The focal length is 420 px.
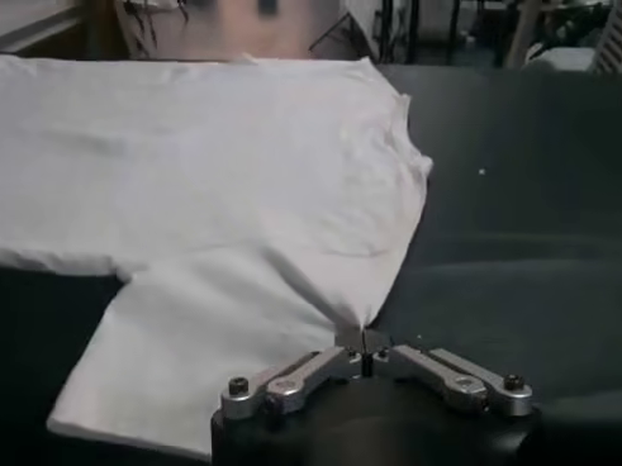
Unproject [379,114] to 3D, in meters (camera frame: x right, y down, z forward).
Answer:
(0.083, -0.143, 0.501)

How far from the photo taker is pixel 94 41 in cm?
122.1

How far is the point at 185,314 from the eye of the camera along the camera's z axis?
284 millimetres

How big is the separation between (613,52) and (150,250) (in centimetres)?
136.3

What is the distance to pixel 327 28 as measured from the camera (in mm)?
3824

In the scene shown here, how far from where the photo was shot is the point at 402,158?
0.42 meters

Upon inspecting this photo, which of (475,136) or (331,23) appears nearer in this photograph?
(475,136)

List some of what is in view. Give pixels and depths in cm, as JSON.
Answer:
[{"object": "shirt", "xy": [213, 190], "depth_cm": 39.6}]

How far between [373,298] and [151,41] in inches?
154.68

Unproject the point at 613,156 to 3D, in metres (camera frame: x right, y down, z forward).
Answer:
(0.330, -0.084, 0.429)

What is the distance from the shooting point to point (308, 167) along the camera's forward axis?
0.42 meters

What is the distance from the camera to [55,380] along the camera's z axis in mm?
261

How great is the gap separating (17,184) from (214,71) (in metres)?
0.32

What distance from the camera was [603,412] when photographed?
0.725 feet

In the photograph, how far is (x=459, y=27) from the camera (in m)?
3.62

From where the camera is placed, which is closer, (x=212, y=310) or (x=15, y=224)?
(x=212, y=310)

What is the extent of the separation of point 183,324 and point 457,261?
0.676 ft

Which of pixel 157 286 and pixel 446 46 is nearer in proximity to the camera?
pixel 157 286
